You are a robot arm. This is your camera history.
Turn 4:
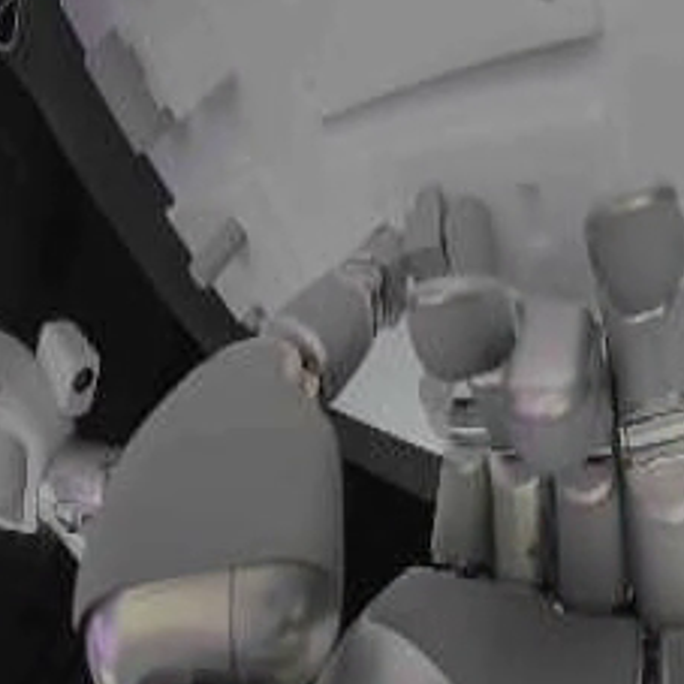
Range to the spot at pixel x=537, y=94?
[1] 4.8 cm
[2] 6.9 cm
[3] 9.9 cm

3

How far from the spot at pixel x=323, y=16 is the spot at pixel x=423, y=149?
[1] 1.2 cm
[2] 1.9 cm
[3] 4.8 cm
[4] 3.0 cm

3

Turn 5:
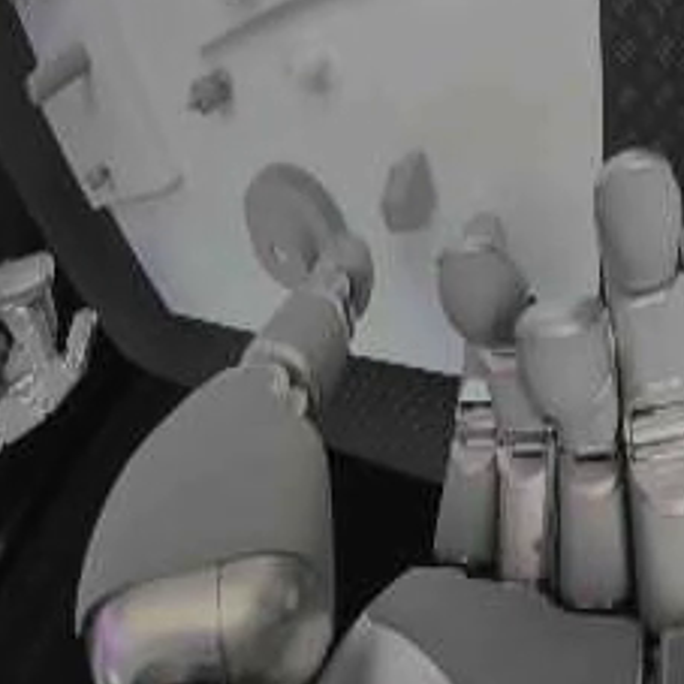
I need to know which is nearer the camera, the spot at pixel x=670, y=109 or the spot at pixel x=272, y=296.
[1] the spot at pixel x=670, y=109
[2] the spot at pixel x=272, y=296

1

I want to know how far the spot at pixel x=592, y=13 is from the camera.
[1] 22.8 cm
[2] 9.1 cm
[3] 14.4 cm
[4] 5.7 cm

2

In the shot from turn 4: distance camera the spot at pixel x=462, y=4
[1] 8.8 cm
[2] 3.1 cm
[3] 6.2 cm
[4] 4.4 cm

1

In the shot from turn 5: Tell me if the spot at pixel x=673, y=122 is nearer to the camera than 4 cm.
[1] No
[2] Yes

1

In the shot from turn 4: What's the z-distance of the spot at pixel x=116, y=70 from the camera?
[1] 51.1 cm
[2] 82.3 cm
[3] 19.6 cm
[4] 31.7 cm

3

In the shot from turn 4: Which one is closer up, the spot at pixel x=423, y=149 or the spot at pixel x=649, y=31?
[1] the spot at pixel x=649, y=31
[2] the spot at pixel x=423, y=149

1

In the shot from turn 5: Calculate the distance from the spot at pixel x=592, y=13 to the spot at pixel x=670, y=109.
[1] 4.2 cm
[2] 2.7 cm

1

